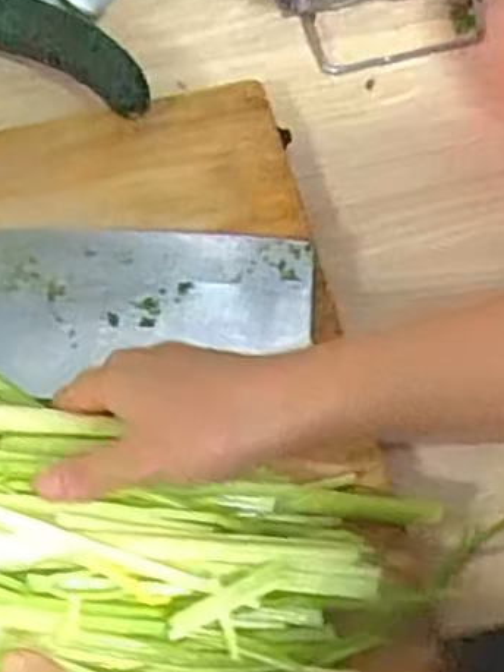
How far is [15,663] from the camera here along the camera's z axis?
34.3 centimetres

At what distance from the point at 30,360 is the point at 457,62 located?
0.301 metres

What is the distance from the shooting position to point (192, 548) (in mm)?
397

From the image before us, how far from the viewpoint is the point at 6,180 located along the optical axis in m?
0.497

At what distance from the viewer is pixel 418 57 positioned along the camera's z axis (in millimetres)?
565

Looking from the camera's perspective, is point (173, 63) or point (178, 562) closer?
point (178, 562)

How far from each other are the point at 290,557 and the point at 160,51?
0.301 m

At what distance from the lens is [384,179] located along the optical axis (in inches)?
21.27

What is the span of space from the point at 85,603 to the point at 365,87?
0.333 m

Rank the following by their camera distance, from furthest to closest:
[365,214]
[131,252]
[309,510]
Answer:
[365,214]
[131,252]
[309,510]

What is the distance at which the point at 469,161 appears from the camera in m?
0.547

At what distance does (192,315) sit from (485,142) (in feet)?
0.668

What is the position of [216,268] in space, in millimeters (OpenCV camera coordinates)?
(-18, -33, 481)

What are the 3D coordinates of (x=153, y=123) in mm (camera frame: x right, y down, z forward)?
(-53, -113, 516)

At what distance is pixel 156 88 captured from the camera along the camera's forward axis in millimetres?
550

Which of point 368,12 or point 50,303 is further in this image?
point 368,12

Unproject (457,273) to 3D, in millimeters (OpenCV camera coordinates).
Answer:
(110, -33, 521)

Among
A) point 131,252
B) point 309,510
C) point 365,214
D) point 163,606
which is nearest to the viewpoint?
point 163,606

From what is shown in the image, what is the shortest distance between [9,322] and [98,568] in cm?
14.5

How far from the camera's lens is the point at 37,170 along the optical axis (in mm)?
500

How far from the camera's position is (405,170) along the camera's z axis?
54.3 centimetres

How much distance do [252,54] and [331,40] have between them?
0.047 m

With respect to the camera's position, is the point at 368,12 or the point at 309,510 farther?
the point at 368,12
